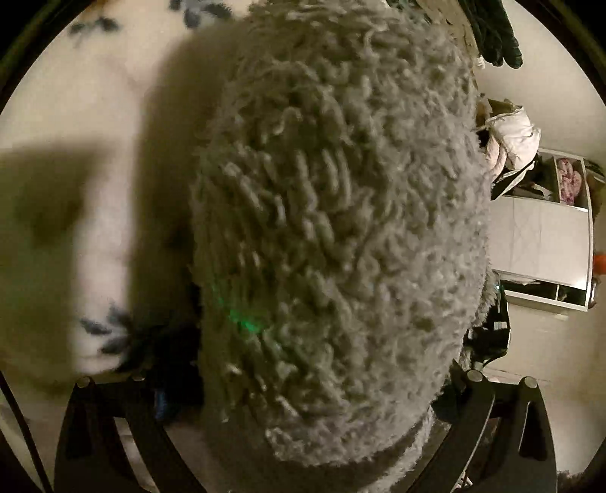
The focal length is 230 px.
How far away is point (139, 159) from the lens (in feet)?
0.17

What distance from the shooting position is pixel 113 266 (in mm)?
53

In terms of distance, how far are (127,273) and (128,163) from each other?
3.4 centimetres

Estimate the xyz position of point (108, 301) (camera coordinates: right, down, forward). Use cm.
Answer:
(-6.2, 1.5, 5.3)

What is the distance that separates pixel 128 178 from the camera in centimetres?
5.1

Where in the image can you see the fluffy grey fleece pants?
[341, 235]

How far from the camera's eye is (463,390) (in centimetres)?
17.8

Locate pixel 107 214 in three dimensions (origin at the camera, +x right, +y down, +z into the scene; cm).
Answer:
(-5.7, -1.2, 4.8)

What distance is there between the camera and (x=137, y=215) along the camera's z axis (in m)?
0.06

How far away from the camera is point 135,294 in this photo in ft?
0.20

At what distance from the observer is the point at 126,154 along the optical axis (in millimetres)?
48

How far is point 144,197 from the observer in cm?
5.7
